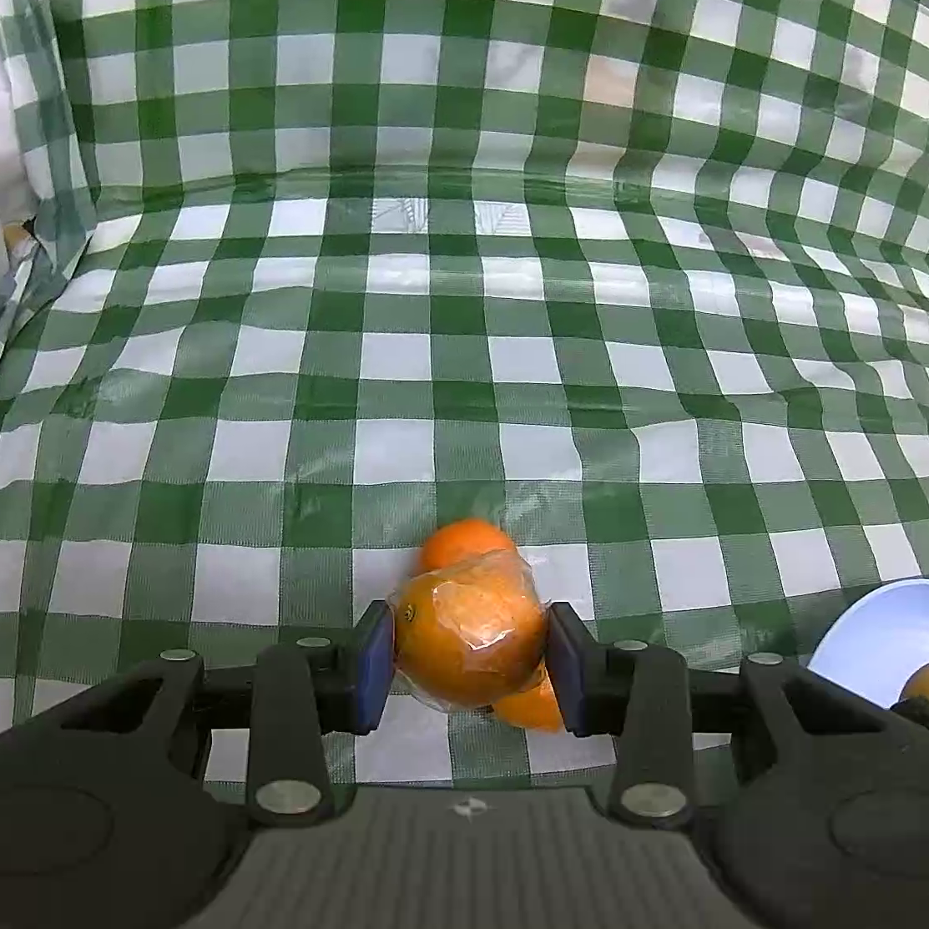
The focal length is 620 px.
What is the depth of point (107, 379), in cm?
25.6
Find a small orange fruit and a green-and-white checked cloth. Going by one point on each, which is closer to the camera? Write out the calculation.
Small orange fruit: pixel (471, 630), depth: about 13.5 cm
Green-and-white checked cloth: pixel (730, 254), depth: about 37.2 cm
Comparison: 13.5 < 37.2
Closer: small orange fruit
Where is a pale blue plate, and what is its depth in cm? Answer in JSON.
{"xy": [901, 626], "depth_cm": 23.3}
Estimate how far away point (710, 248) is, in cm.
37.3
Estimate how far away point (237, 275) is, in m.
0.31
